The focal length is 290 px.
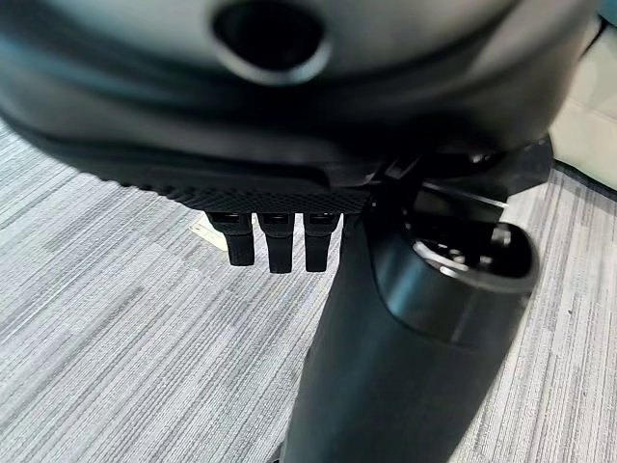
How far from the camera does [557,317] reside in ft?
2.463

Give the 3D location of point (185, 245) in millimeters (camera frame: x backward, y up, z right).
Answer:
(-665, -6, -312)

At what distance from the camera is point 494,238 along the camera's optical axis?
75mm

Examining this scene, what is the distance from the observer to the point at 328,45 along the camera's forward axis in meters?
0.046

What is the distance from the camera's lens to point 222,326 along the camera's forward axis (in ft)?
1.988

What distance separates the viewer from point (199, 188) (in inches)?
2.78

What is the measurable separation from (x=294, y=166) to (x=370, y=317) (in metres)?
0.041

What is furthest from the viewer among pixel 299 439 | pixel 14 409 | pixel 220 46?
pixel 14 409

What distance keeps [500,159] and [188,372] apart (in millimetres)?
638

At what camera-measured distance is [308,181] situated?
0.218ft

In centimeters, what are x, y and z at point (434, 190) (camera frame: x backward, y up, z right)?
(-7.0, 1.3, 2.7)

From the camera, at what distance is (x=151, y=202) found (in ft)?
2.284

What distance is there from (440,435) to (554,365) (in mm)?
852

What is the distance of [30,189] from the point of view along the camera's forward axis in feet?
2.177

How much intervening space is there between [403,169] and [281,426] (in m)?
0.602

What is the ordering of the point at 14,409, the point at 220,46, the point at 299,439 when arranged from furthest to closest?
the point at 14,409 → the point at 299,439 → the point at 220,46

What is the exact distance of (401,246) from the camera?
0.239 feet

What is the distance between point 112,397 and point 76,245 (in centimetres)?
32.9

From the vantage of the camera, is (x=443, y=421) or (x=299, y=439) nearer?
(x=443, y=421)

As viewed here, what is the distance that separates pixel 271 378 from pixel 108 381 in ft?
0.974

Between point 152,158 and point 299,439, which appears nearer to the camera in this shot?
point 152,158

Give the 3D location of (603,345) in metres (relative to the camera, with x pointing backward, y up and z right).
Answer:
(-0.732, -0.260, 0.712)
